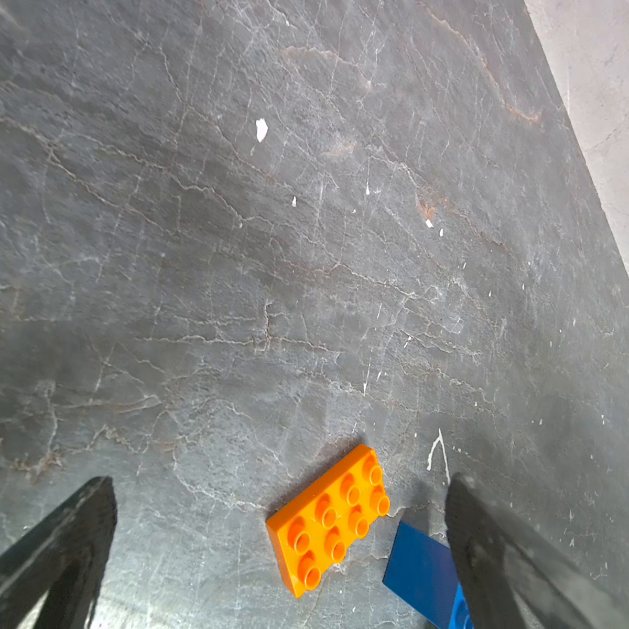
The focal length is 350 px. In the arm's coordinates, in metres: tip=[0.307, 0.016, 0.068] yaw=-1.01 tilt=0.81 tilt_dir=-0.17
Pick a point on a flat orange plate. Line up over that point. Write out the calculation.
Flat orange plate: at (329, 520)
Spot straight below the gripper: (201, 448)
Gap right in the picture ≈ 0.058 m
Gap up in the picture ≈ -0.037 m
Picture right, in the arm's axes = (cos(yaw), sin(yaw)) = (cos(-1.01), sin(-1.01)) = (0.532, -0.847)
Picture up, in the arm's axes = (-sin(yaw), cos(yaw)) = (0.847, 0.532)
Move = gap right × picture right + gap up × picture up = 0.058 × (0.532, -0.847) + (-0.037) × (0.847, 0.532) = (0.000, -0.069) m
Goal = tip + move = (0.307, 0.016) + (0.000, -0.069) = (0.307, -0.053) m
Length of the move = √(0.000² + (-0.069)²) = 0.069 m
Lined up before the move (within 0.02 m)? 0.069 ≥ 0.02, so no
